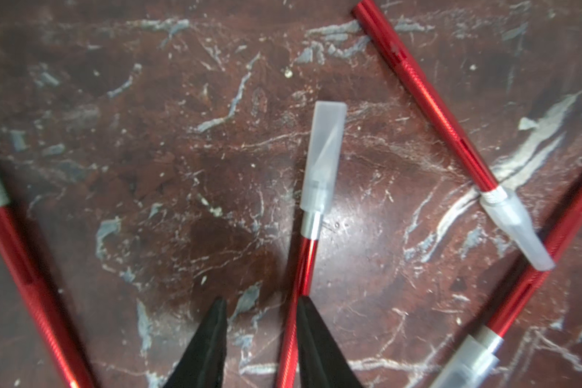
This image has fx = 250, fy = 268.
If I want the fingers aimed exactly at the cap @ x=329, y=116, how do I shift them without going forward?

The offset is 28 millimetres to the right and 60 millimetres up.

How much further along its pointing direction must the tool tip go to reach the level of the cap @ x=329, y=116?

35 millimetres in the pointing direction.

